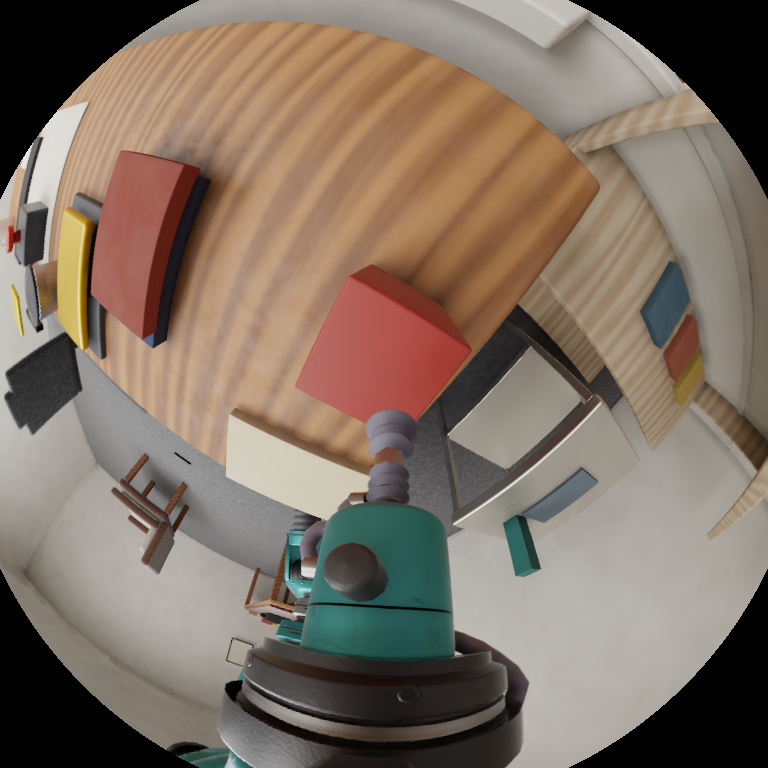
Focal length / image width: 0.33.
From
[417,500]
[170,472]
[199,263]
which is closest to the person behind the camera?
[199,263]

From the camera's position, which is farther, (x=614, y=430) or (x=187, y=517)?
(x=187, y=517)

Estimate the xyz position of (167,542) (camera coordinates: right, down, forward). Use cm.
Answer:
(-204.5, 149.7, 147.3)

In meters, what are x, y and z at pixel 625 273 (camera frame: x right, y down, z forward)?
(0.497, -0.228, 0.326)

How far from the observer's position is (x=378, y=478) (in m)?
0.089

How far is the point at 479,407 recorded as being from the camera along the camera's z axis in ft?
2.940

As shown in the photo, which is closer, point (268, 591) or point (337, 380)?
point (337, 380)

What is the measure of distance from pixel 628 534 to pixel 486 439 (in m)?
0.978

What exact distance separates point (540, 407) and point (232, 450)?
3.313 feet

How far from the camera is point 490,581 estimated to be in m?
1.247

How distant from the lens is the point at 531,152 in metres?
0.144

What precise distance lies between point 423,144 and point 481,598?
2040 millimetres

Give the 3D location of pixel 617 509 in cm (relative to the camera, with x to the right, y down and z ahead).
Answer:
(121.3, 65.2, 82.3)

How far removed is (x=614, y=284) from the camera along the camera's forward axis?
1.124ft

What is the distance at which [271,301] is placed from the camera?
0.783ft

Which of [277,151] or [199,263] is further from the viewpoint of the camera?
[199,263]

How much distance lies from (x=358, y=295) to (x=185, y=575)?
15.307ft

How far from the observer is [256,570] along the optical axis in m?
2.839

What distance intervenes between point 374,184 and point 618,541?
1.607 m

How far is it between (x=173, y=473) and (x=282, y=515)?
3.940 feet

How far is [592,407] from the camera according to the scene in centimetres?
43.2

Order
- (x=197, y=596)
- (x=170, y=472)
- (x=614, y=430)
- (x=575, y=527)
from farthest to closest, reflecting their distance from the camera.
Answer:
(x=197, y=596)
(x=170, y=472)
(x=575, y=527)
(x=614, y=430)

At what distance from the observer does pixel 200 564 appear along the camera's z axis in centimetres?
254.4
